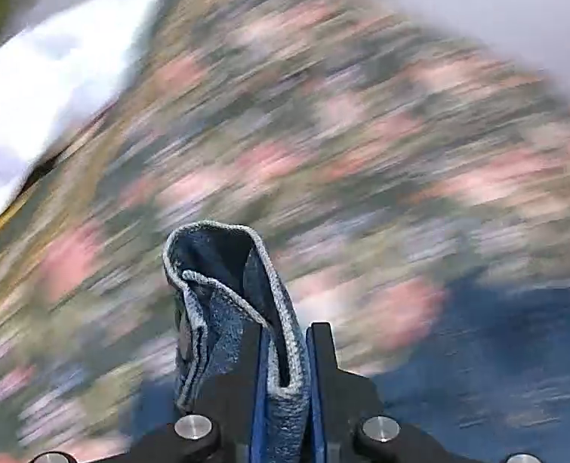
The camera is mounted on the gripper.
- What's the distance to the spot at pixel column 520, row 34 from the camera position?
A) 30.6 in
B) 51.7 in
- B
- What's the distance from my viewpoint to the spot at pixel column 454, row 302?
A) 24.2 in
B) 6.1 in
C) 12.1 in
- C
- Which sits closer to the camera, the spot at pixel column 38, row 424 or the spot at pixel column 536, row 179, in this frame?
A) the spot at pixel column 536, row 179
B) the spot at pixel column 38, row 424
- B
- Determine the additional camera distance of the spot at pixel column 463, row 32 over the spot at pixel column 564, row 294.
A) 41.3 in
B) 68.9 in
C) 24.8 in
- A
- How far is the spot at pixel column 448, row 99 from me, looking through this camera?
A) 2.5 in
B) 22.8 in
C) 5.3 in
D) 11.0 in
- B
